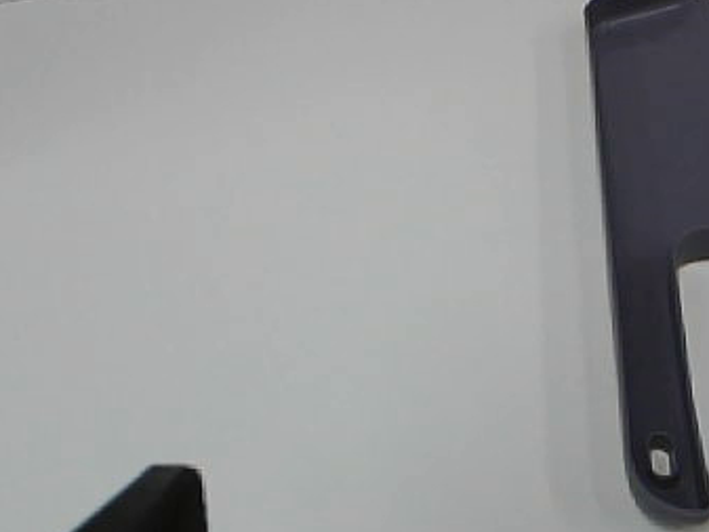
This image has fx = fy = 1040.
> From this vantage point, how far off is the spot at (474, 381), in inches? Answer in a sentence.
The spot at (474, 381) has a depth from the camera of 16.8 in.
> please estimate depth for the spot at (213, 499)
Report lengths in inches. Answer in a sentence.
The picture puts the spot at (213, 499) at a depth of 16.3 in.
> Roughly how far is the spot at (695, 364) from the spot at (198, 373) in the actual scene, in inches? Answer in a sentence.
As the crow flies, the spot at (695, 364) to the spot at (198, 373) is 8.2 in.
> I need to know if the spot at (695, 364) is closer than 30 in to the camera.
Yep.
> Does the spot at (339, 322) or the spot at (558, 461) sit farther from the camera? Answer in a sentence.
Between the spot at (339, 322) and the spot at (558, 461), the greater distance from the camera belongs to the spot at (339, 322).
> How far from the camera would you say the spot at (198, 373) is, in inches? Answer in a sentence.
Seen from the camera, the spot at (198, 373) lies at a depth of 17.9 in.
